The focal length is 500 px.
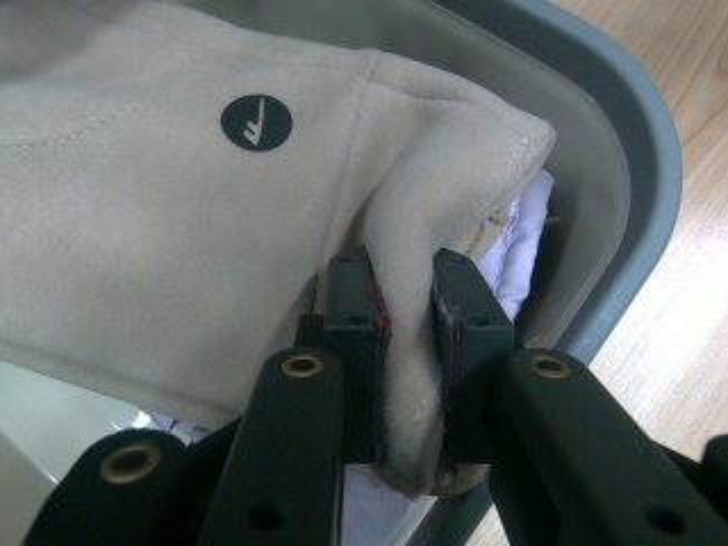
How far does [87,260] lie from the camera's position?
13.7cm

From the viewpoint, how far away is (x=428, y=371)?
85 millimetres

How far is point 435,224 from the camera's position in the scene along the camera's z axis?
4.12 inches

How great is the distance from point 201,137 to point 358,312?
0.096 meters

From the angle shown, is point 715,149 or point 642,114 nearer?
point 642,114

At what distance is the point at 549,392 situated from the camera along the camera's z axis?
0.220 feet

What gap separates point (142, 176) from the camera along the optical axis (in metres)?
0.146

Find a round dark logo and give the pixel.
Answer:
(255,123)

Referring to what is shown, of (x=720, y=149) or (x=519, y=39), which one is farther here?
(x=720, y=149)

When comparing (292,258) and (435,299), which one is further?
(292,258)

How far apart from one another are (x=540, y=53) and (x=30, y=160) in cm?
14.6

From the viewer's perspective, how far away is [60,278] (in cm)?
13.6

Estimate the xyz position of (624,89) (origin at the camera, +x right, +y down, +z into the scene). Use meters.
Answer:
(0.051, -0.036, 0.098)

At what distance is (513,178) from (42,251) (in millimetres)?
128

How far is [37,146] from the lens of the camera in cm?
14.8

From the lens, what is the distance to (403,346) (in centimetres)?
8.7

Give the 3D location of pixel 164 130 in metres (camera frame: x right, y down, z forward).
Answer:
(-0.062, -0.044, 0.151)

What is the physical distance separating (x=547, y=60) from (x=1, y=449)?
0.709 ft
